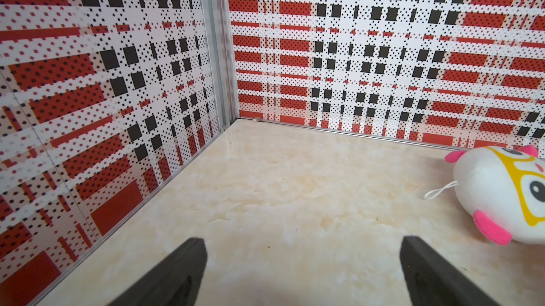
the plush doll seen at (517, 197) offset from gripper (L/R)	0.248m right.
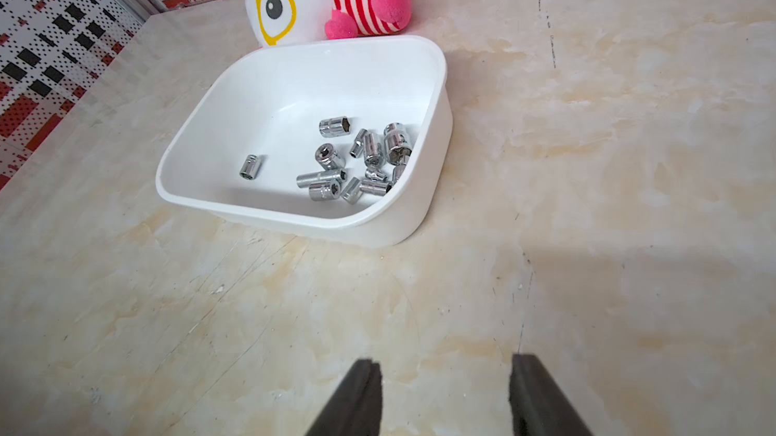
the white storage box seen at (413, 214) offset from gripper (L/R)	0.020m left.
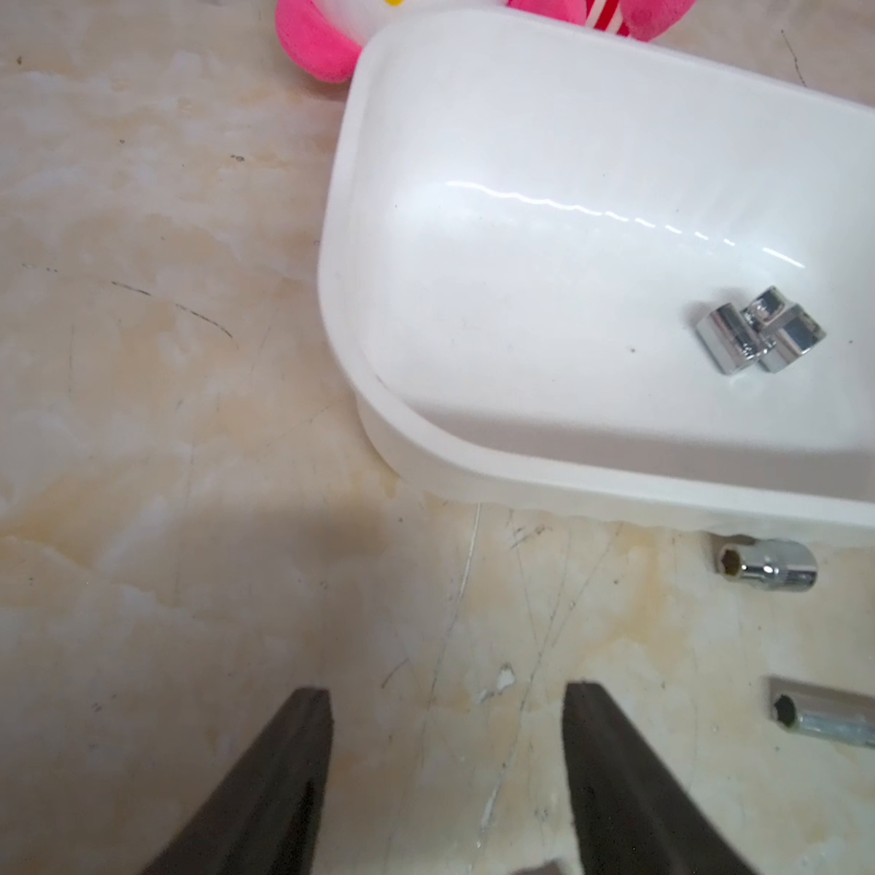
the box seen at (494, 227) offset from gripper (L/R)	0.023m right.
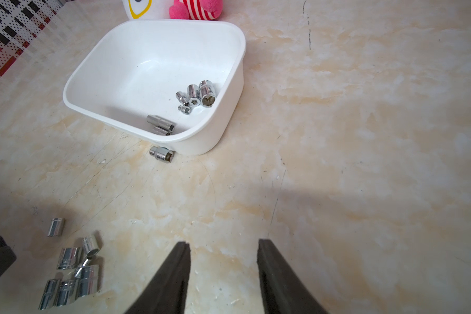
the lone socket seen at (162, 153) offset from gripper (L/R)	0.077m left.
